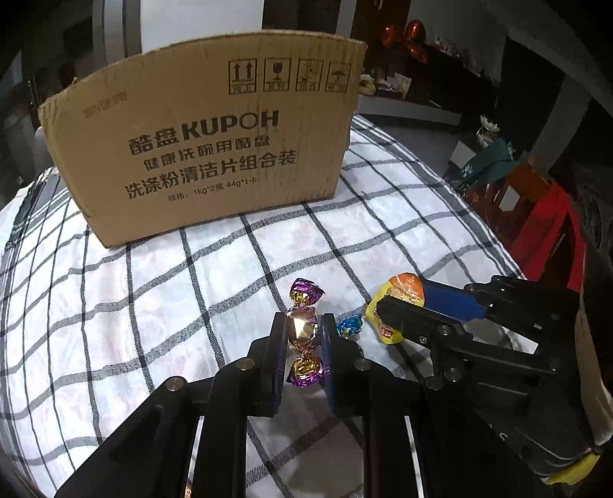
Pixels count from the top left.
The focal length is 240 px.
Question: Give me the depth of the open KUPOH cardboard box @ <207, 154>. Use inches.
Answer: 5.5 inches

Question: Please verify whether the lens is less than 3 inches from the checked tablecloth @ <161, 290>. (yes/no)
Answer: no

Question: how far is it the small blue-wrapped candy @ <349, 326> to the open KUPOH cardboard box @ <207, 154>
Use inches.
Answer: 6.0 inches

